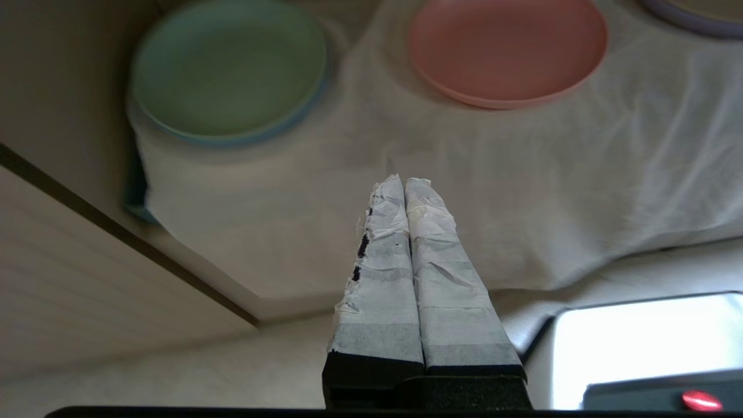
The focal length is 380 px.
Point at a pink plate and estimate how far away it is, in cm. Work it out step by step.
Location: (504, 53)
Opposite edges: (410, 54), (604, 54)
Size in the image = 604 − 410 = 194 px
True size ≈ 18.9 cm
Distance = focal length × true size / size in the image = 380 × 18.9 / 194 = 37.0 cm
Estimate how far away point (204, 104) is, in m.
0.387
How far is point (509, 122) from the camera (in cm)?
36.5
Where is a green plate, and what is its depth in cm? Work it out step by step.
Location: (228, 71)
Opposite edges: (133, 71), (324, 71)
Size in the image = 324 − 133 = 191 px
True size ≈ 19.4 cm
Distance = focal length × true size / size in the image = 380 × 19.4 / 191 = 38.6 cm
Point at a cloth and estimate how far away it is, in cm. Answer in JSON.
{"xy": [594, 177], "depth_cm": 40.2}
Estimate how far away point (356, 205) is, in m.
0.397
